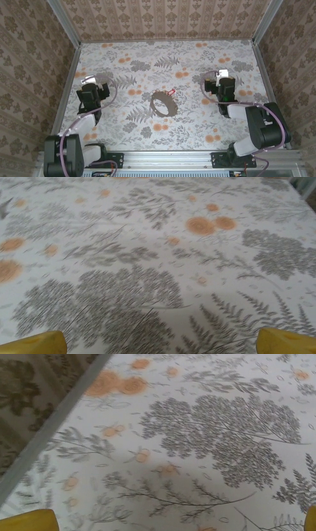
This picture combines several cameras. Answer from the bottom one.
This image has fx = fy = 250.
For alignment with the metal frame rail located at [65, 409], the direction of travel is left.
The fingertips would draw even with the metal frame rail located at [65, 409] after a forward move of 0.193 m.
